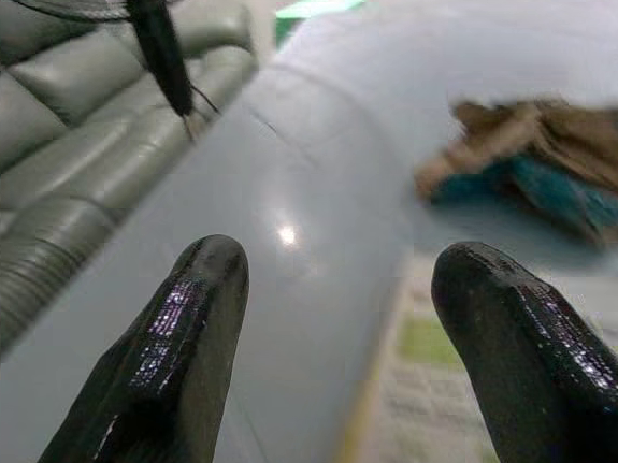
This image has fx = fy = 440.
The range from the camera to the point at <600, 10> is 49.2 cm.
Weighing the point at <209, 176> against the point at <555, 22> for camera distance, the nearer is the point at <209, 176>.
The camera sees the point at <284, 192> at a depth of 28.8 cm.
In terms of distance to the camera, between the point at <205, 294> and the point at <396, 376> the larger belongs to the point at <396, 376>.
